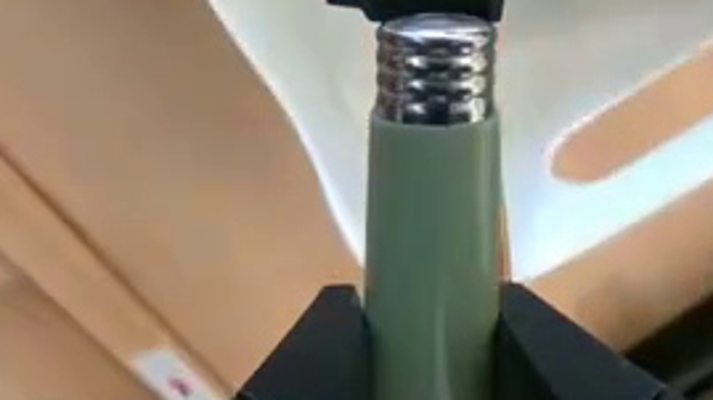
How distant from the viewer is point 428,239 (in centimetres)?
8.9

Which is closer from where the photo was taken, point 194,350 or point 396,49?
point 396,49

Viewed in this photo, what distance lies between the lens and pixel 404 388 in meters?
0.091

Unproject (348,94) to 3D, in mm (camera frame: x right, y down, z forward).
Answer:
(-2, -27, 222)

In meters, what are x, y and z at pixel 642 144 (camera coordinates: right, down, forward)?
(0.057, -0.011, 0.172)

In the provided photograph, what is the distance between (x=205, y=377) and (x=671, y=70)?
0.163 m

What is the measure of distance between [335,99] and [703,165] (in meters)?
0.095

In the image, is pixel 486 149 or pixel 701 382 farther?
pixel 701 382

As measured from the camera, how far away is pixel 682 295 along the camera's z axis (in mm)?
277

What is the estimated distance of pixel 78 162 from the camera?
0.745 feet

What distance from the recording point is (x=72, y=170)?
8.98 inches

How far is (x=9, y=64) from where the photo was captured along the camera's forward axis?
212 mm

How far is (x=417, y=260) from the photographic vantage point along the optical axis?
0.089 meters

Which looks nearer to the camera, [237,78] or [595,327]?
[237,78]

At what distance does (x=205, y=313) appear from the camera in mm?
256

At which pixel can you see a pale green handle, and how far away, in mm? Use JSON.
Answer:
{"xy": [430, 337], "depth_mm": 90}

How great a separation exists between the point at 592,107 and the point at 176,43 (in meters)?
0.102

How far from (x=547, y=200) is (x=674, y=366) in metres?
0.131
